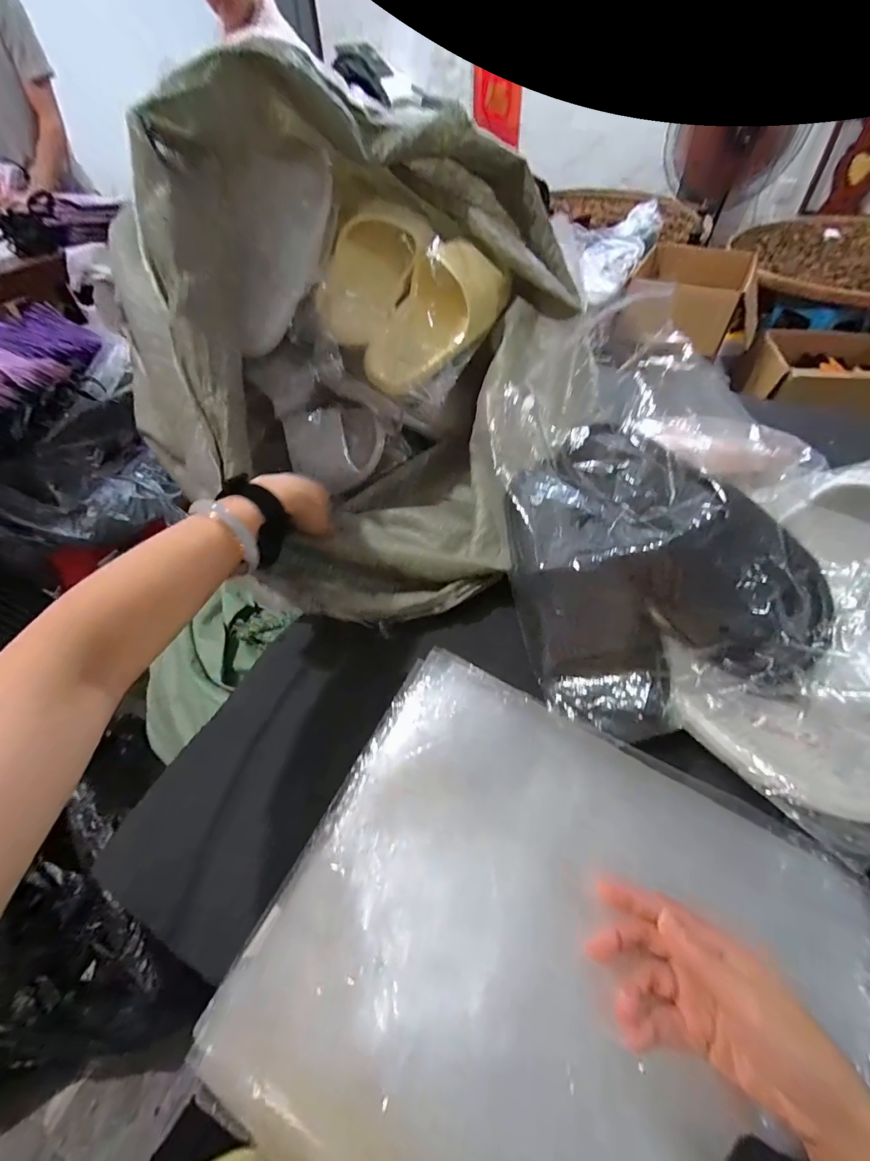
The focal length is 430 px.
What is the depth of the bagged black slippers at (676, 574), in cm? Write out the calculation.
Opposite edges: (512, 582), (828, 584)
Actual span ≈ 27.3 cm
Span in the image = √((828 - 512)² + (584 - 582)²) = 316 px
Depth = focal length · actual span / span in the image = 430 · 27.3 / 316 = 37.1 cm
